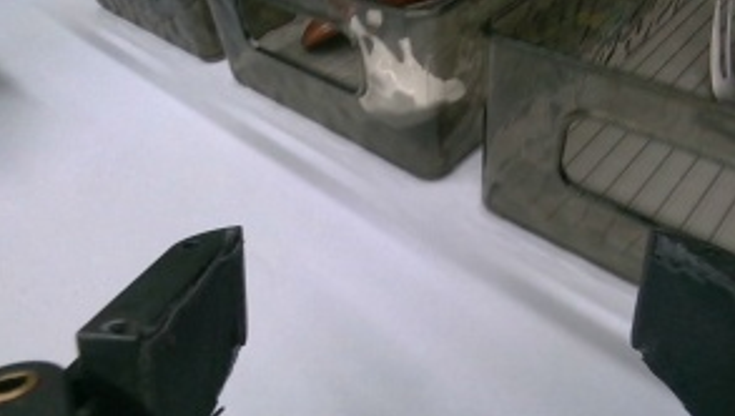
From the camera's point of view, is point (16, 379) or point (610, 374) farther away?
point (610, 374)

Estimate the camera's range to point (535, 211). Measure in inches. Just the number.
7.7

what's the real distance point (144, 357) to point (610, 374)
Measure in inches. Just the number.
5.7

what's the gap in depth from point (144, 357) to point (294, 264)
Measure in inches. Just the number.
5.8

Find the distance between point (46, 1) and the camera. Measure in inches. Just the number.
17.0

How far is point (171, 306) from me, looking through this camera (inches)? Just the number.
2.8

Please determine how far apart point (171, 306) and point (16, 379) are. Measure in inches. Just the number.
0.7

